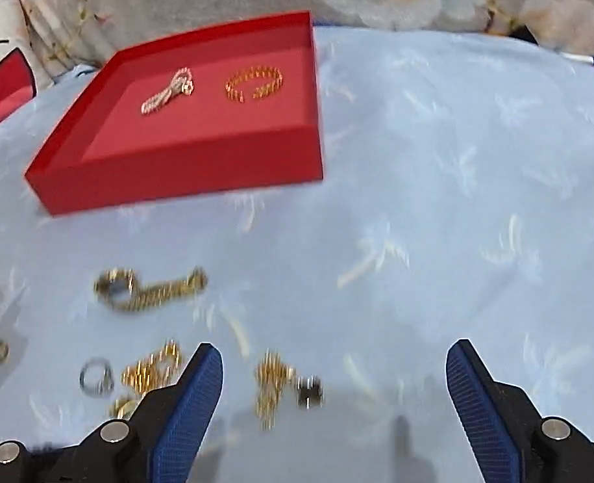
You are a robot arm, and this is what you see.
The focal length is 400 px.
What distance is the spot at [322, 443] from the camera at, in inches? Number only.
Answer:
6.1
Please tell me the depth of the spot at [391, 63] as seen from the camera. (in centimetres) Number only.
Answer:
37.4
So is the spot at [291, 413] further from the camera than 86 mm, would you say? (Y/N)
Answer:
Y
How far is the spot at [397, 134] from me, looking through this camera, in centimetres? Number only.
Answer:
30.7
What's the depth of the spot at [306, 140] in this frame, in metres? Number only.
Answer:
0.255
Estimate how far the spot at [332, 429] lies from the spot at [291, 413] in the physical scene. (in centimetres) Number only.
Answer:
2.0
